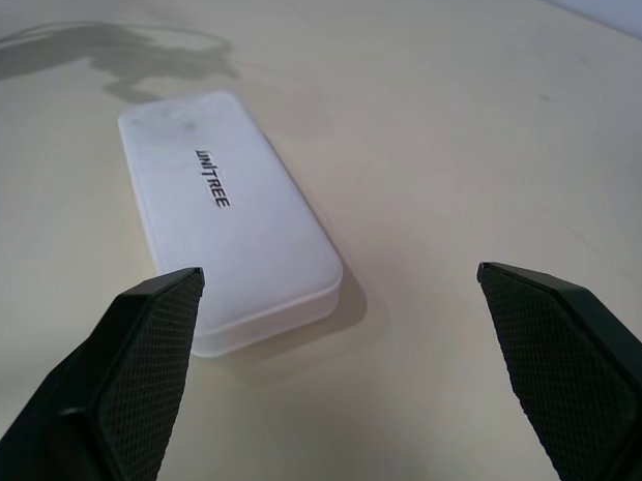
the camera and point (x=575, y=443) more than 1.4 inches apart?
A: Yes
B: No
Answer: A
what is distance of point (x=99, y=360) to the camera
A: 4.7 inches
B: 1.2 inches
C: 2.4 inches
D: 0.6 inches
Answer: C
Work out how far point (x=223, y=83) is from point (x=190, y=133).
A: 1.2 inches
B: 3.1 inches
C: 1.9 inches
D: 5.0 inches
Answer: D
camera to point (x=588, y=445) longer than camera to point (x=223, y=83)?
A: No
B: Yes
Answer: A
